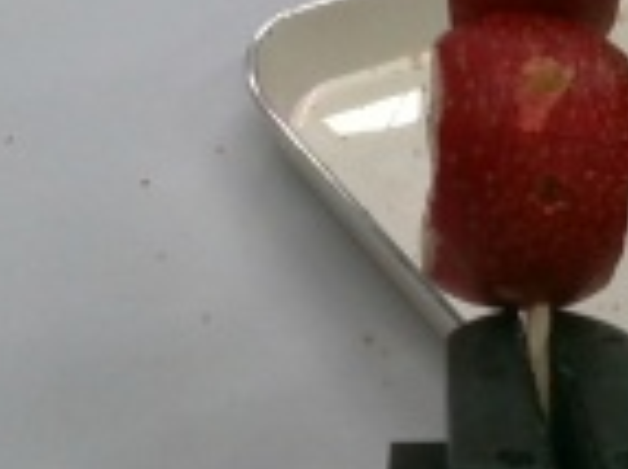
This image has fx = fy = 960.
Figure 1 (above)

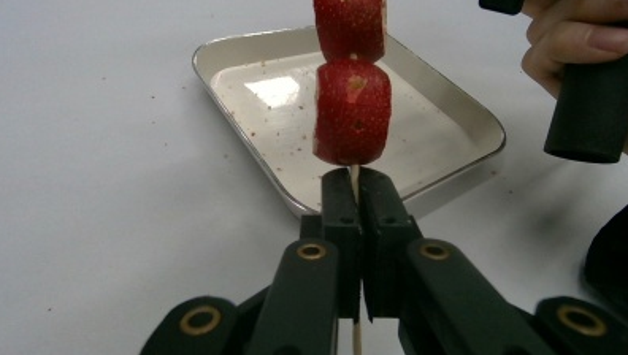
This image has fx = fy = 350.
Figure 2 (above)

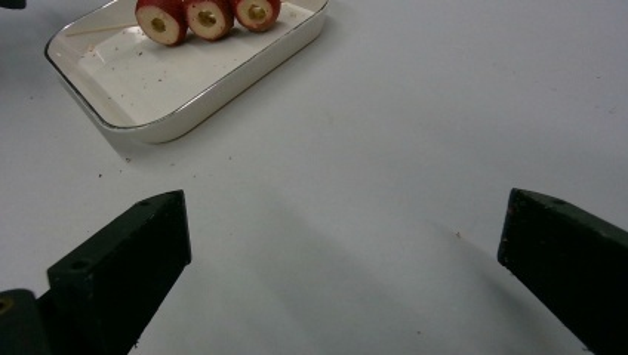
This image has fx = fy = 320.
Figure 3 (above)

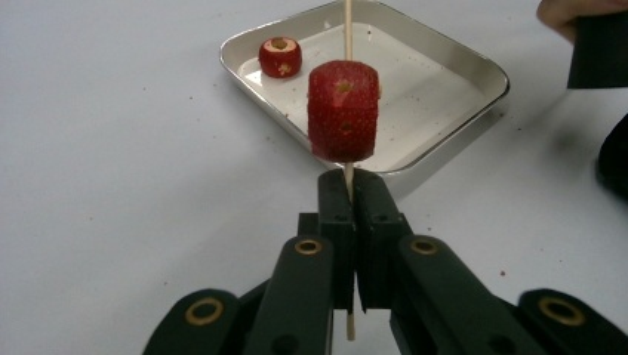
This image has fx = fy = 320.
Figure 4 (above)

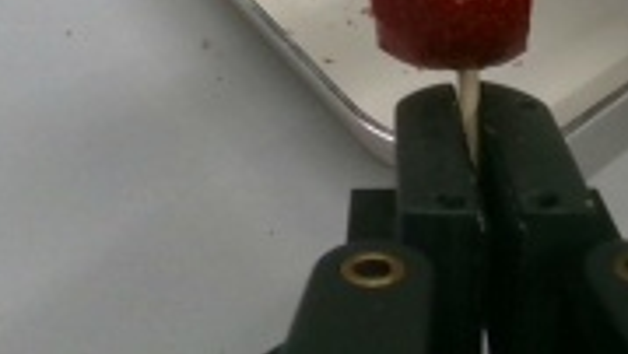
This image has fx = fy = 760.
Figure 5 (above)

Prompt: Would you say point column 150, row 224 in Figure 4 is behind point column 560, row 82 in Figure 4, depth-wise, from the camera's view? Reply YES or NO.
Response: NO

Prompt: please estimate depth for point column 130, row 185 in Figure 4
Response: Close to 0.161 m.

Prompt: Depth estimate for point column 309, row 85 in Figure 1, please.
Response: Maybe 0.227 m.

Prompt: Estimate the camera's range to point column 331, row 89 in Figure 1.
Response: Looks like 0.230 m.

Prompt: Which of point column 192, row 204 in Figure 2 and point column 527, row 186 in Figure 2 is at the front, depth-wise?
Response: I'd say point column 192, row 204 in Figure 2.

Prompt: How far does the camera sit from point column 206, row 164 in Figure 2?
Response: Maybe 0.171 m.

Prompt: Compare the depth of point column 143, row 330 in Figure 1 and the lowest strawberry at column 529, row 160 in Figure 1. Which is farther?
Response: I'd go with point column 143, row 330 in Figure 1.

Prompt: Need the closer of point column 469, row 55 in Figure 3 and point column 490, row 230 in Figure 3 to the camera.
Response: Point column 490, row 230 in Figure 3.

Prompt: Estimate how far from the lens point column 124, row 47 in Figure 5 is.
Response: Close to 0.174 m.

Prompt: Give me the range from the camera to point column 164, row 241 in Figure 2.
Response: Around 0.140 m.

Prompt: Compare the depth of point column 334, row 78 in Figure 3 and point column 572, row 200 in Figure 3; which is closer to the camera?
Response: Point column 572, row 200 in Figure 3 is nearer.

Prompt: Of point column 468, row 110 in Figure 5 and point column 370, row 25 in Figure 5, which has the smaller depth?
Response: The closer one is point column 468, row 110 in Figure 5.

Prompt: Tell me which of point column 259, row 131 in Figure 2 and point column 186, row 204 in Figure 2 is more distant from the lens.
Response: Point column 259, row 131 in Figure 2 is further away.

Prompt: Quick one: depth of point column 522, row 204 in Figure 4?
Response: Looks like 0.169 m.

